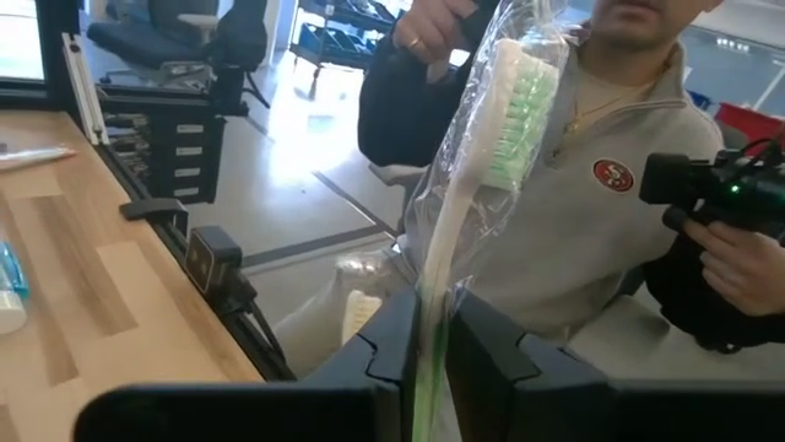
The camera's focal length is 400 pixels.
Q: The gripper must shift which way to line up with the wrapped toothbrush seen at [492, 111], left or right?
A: right
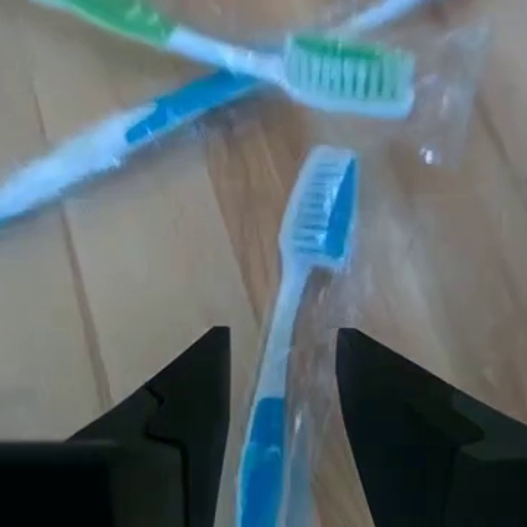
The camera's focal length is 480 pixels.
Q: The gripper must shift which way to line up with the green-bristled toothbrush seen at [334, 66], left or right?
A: right
